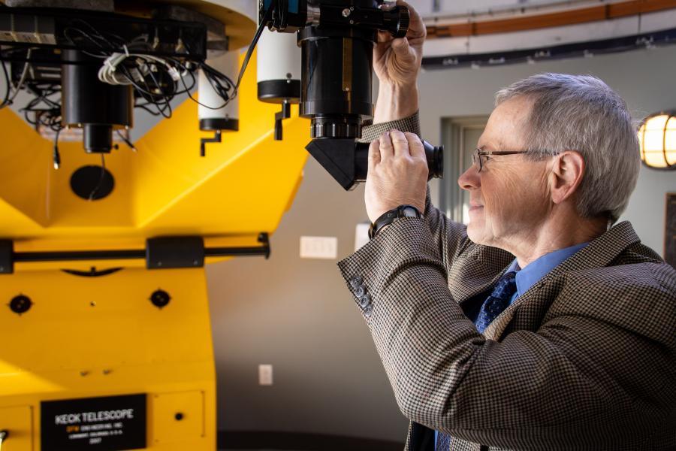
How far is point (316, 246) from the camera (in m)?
3.05
